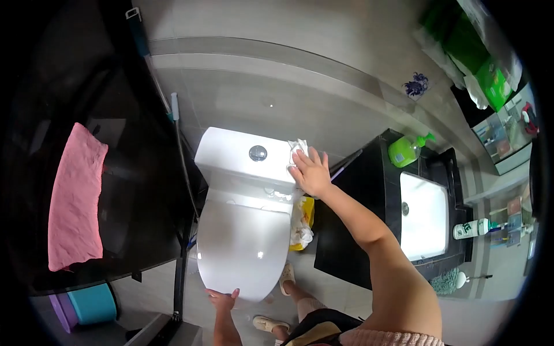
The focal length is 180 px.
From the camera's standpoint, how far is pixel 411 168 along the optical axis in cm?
51.2

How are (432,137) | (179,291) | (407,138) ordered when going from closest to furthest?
(432,137) → (407,138) → (179,291)

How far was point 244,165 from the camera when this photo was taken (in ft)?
1.795

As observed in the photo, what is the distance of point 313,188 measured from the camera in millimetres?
485

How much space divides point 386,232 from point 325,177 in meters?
0.232

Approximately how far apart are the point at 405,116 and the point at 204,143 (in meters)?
0.636

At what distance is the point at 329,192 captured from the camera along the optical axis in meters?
0.468

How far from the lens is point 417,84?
27.3 cm

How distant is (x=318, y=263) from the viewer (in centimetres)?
82.4

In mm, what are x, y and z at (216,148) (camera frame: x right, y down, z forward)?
(-182, -93, 540)

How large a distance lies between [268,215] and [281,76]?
553 millimetres

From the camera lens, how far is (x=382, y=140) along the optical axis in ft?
1.622

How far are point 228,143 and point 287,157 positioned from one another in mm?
190

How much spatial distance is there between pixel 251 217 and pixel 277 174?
0.274 meters

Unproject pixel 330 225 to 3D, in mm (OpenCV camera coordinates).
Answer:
(281, 237, 821)

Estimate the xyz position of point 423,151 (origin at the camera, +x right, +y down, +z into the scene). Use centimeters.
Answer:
(57.2, -10.1, 49.0)

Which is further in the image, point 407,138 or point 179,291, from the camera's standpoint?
point 179,291

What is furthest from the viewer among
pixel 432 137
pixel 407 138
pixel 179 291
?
pixel 179 291

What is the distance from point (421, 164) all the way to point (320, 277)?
3.227ft

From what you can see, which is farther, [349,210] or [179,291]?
[179,291]

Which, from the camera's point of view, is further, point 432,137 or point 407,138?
point 407,138

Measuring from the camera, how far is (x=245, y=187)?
0.795 metres

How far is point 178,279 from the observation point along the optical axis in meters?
0.925
